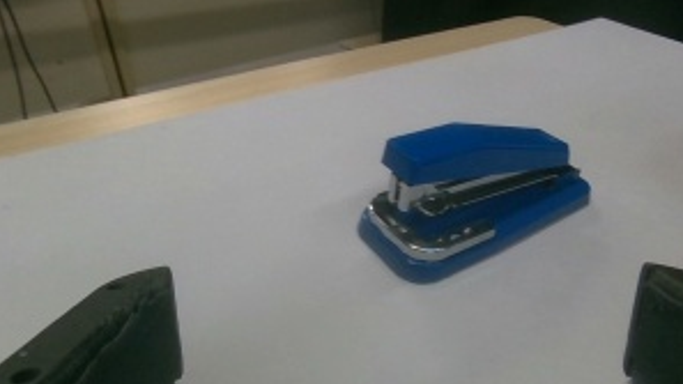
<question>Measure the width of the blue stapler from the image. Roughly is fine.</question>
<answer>About 0.07 m</answer>
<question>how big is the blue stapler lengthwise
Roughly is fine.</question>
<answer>About 0.12 m</answer>
